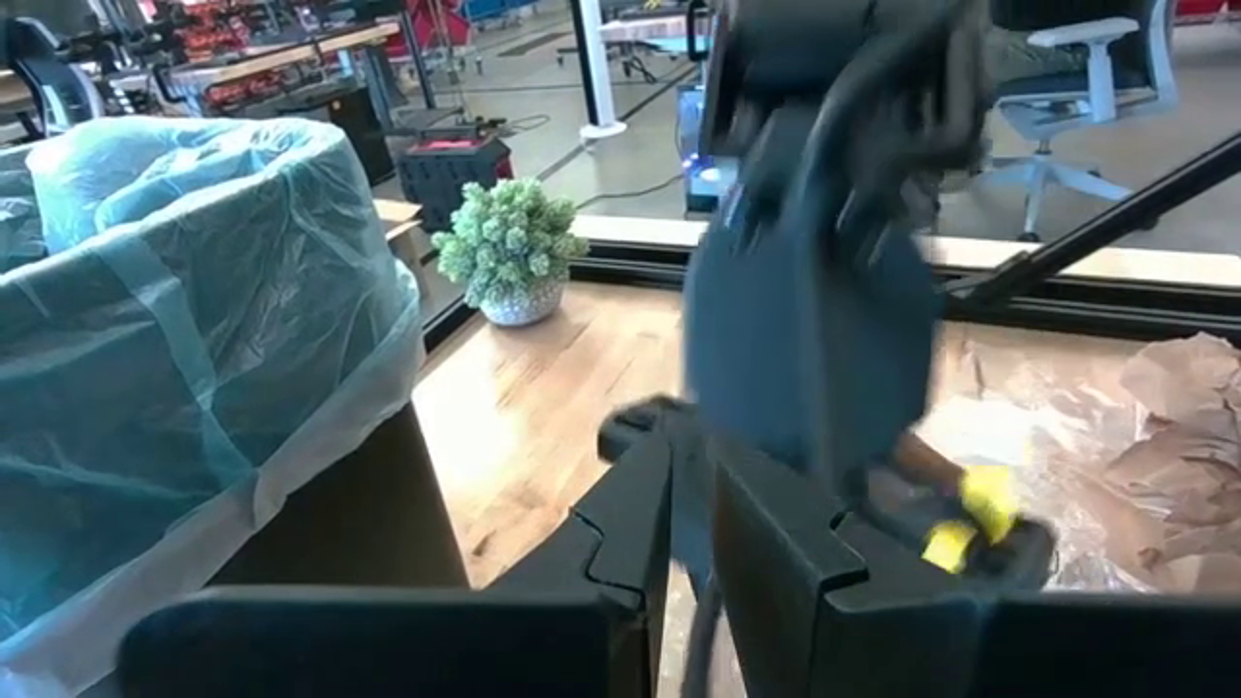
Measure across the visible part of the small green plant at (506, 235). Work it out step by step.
True span ~ 14.5 cm
Opposite edges: (438, 260), (575, 211)
Span in pixels = sqrt((575 - 438)**2 + (260 - 211)**2) = 145 px
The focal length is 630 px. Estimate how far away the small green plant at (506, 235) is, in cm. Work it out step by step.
Distance = focal length * true span / span in pixels = 630 * 14.5 / 145 = 63.0 cm
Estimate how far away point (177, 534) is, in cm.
18.8
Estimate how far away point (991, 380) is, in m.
0.50
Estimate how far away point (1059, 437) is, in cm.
44.4
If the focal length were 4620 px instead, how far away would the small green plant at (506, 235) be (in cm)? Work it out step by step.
Distance = focal length * true span / span in pixels = 4620 * 14.5 / 145 = 462.0 cm
